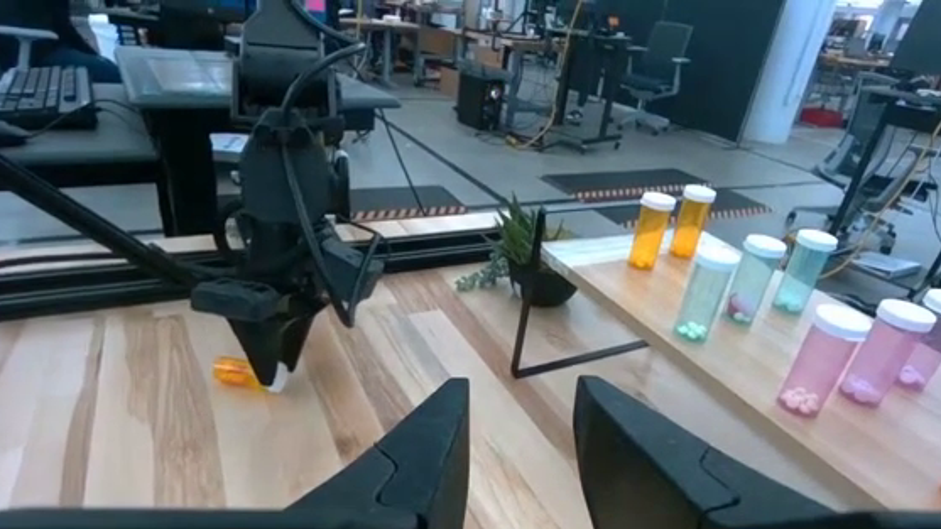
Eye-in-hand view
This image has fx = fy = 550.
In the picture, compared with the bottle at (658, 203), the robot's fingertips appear lower.
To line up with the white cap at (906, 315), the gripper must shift right.
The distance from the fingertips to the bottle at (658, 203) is 38.1 cm.
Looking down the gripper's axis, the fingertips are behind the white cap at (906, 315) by 18.3 cm.
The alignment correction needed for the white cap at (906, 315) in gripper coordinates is 23.0 cm to the right and 5.4 cm down.
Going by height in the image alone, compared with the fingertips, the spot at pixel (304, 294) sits higher.
